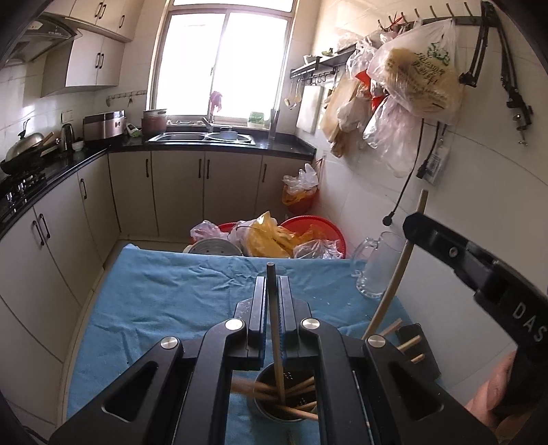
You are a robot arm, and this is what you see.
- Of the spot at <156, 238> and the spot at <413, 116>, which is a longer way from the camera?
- The spot at <156, 238>
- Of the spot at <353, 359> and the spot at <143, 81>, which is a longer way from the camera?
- The spot at <143, 81>
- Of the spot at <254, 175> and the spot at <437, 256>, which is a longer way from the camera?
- The spot at <254, 175>
